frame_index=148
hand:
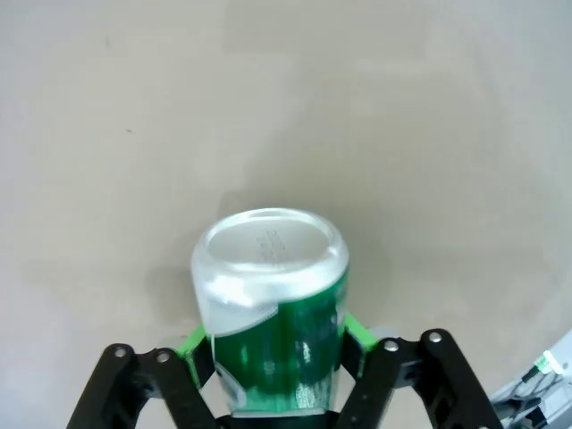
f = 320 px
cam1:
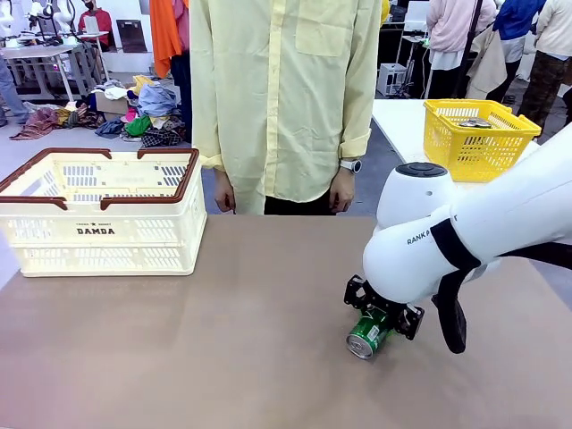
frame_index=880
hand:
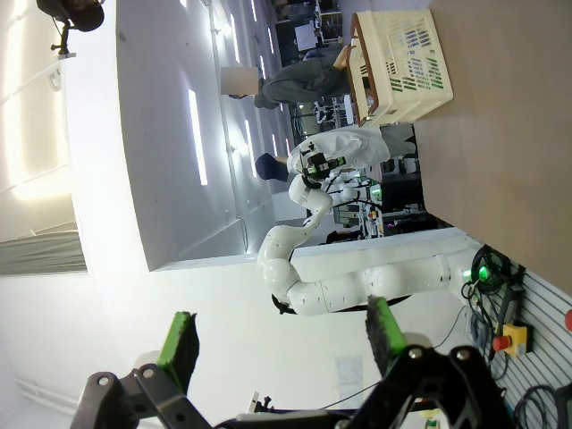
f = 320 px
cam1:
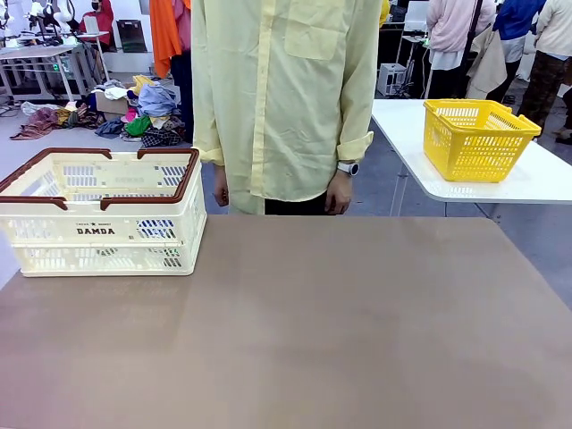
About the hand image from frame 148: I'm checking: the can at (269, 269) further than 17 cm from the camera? no
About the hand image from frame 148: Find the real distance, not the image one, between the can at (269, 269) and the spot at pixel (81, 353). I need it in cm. around 17.3 cm
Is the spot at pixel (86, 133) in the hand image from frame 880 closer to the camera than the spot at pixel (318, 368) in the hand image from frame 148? no
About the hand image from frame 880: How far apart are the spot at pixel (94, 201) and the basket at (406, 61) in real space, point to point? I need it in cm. around 218.2 cm
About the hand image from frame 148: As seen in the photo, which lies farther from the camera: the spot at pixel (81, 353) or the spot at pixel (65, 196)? the spot at pixel (81, 353)
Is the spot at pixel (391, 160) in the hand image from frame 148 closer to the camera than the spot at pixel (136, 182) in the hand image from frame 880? yes
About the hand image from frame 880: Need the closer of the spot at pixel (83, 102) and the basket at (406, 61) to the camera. the basket at (406, 61)
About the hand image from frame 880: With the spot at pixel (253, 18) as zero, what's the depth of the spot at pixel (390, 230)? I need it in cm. around -156.4 cm
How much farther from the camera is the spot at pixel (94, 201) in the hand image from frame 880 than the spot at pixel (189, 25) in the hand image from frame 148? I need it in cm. 194.9 cm
